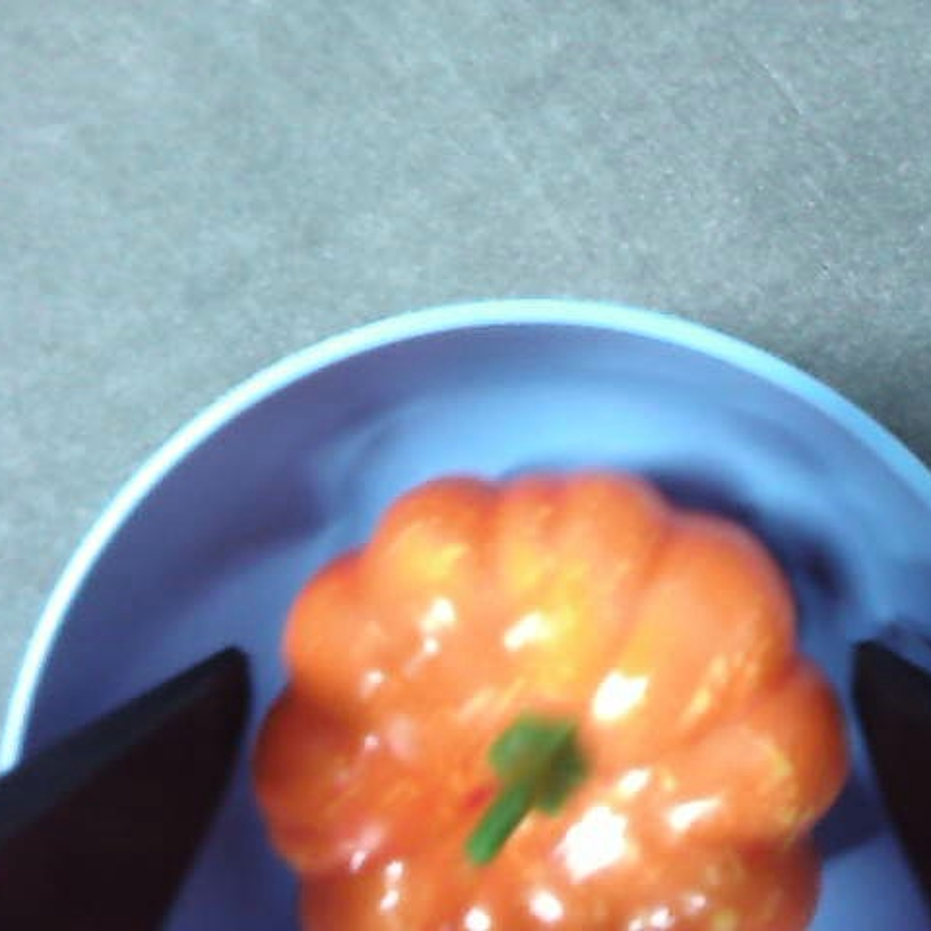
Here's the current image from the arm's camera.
- lateral gap to the blue bowl located at <165, 524>: Left by 5.3 centimeters.
- jaw tip to the pumpkin located at <547, 710> distance: 1.6 centimeters.
- the blue bowl located at <165, 524> camera range: 11.8 centimeters.
